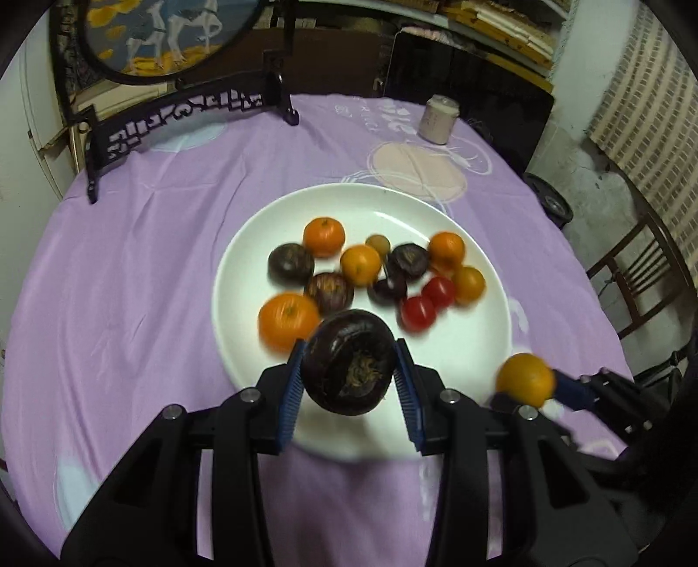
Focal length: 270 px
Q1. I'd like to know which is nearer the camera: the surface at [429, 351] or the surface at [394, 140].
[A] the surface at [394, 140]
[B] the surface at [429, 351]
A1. B

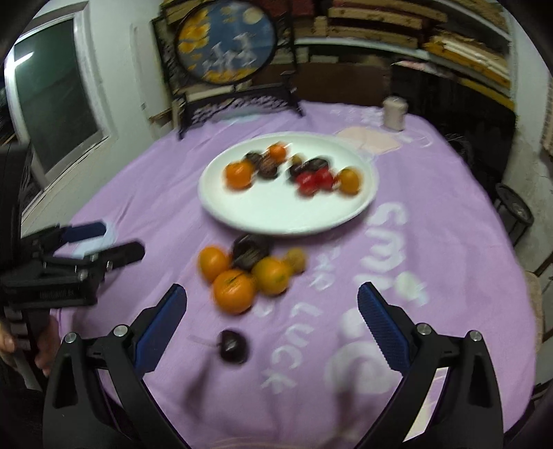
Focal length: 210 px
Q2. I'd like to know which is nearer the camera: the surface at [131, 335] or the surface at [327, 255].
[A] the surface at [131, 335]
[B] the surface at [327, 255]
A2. A

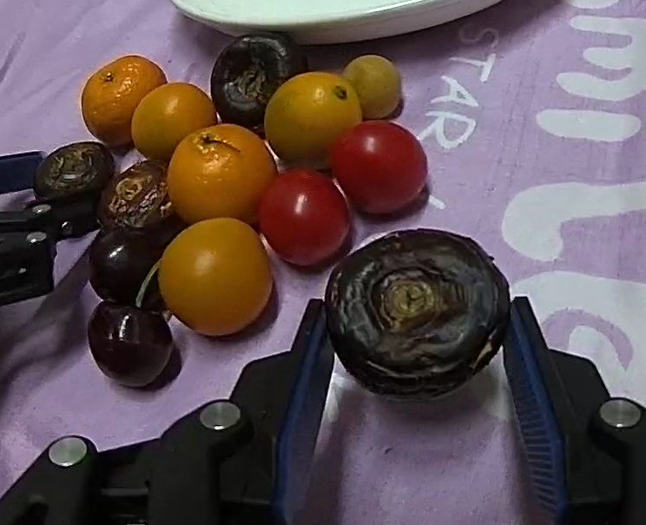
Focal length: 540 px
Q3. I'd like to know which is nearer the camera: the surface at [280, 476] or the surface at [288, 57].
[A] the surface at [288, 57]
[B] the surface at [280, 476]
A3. B

